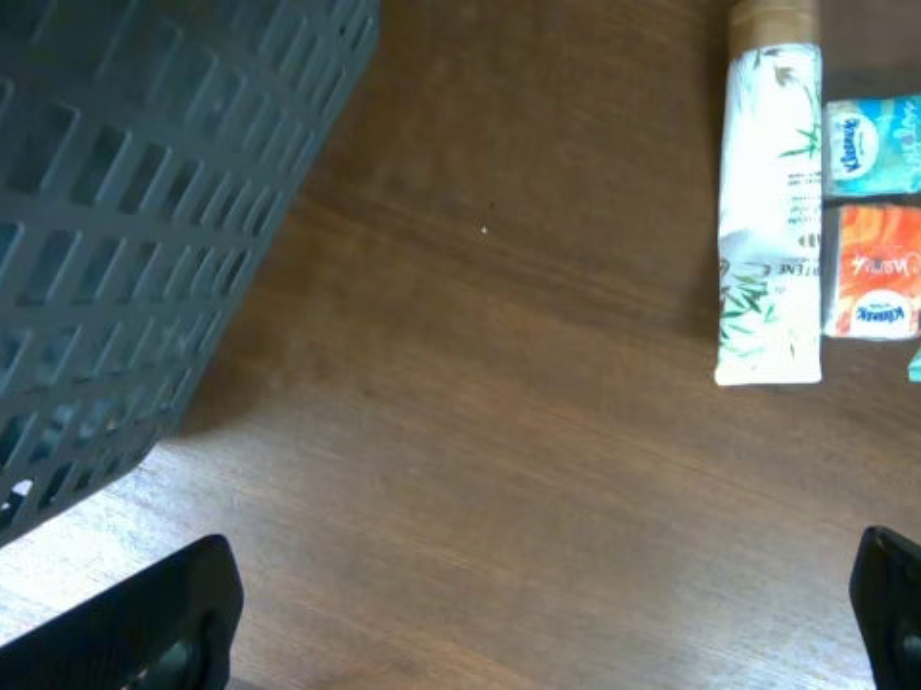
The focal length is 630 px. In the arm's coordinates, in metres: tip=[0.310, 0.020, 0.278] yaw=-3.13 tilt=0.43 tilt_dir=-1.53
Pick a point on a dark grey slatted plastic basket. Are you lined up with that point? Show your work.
Dark grey slatted plastic basket: pixel (137, 114)
Spot straight below the gripper: (557, 387)
Error right in the image ≈ -0.136 m
Error up in the image ≈ 0.104 m
Image right, in the arm's axes = (cos(yaw), sin(yaw)) = (cos(-3.13), sin(-3.13)) = (-1.000, -0.012)
Image up, in the arm's axes = (-sin(yaw), cos(yaw)) = (0.012, -1.000)
Move = error right × image right + error up × image up = -0.136 × (-1.000, -0.012) + 0.104 × (0.012, -1.000) = (0.137, -0.102) m
Goal = tip + move = (0.310, 0.020) + (0.137, -0.102) = (0.447, -0.082) m
Length of the move = √(0.137² + (-0.102)²) = 0.171 m
Lined up (within 0.02 m)? 0.171 ≥ 0.02, so no
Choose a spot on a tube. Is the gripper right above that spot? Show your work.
Tube: pixel (772, 121)
Spot straight below the gripper: (557, 387)
Error right in the image ≈ 0.112 m
Error up in the image ≈ 0.147 m
Image right, in the arm's axes = (cos(yaw), sin(yaw)) = (cos(-3.13), sin(-3.13)) = (-1.000, -0.012)
Image up, in the arm's axes = (-sin(yaw), cos(yaw)) = (0.012, -1.000)
Move = error right × image right + error up × image up = 0.112 × (-1.000, -0.012) + 0.147 × (0.012, -1.000) = (-0.110, -0.148) m
Goal = tip + move = (0.310, 0.020) + (-0.110, -0.148) = (0.200, -0.128) m
Length of the move = √((-0.110)² + (-0.148)²) = 0.184 m
Lined up (within 0.02 m)? 0.184 ≥ 0.02, so no
